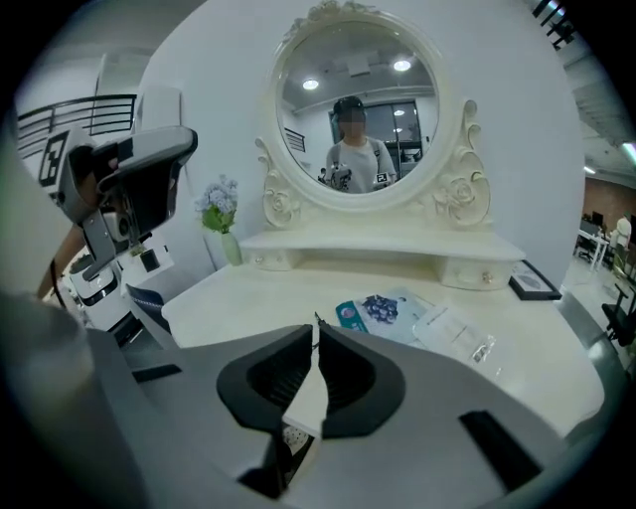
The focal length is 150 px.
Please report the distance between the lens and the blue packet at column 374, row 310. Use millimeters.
Roughly 242 mm.
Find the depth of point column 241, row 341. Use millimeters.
Roughly 69 mm.
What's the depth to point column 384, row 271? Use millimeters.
Roughly 353 mm.
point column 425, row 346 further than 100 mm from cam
Yes.
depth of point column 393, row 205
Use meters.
Roughly 0.336 m.
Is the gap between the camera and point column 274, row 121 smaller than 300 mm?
No.
